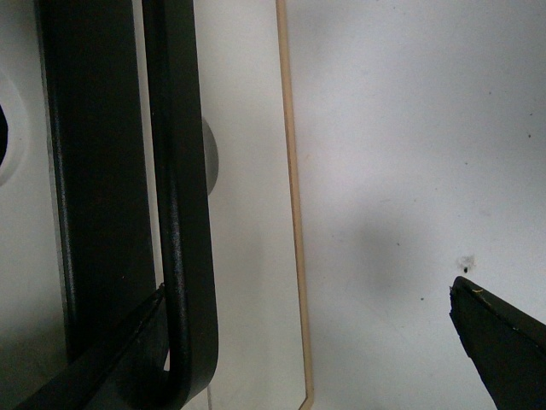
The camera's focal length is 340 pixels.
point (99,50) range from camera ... 96 millimeters.
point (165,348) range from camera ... 91 millimeters.
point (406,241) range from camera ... 214 millimeters.
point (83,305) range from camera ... 89 millimeters.
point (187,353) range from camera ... 82 millimeters.
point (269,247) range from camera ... 201 millimeters.
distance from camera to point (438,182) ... 204 millimeters.
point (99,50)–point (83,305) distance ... 71 millimeters.
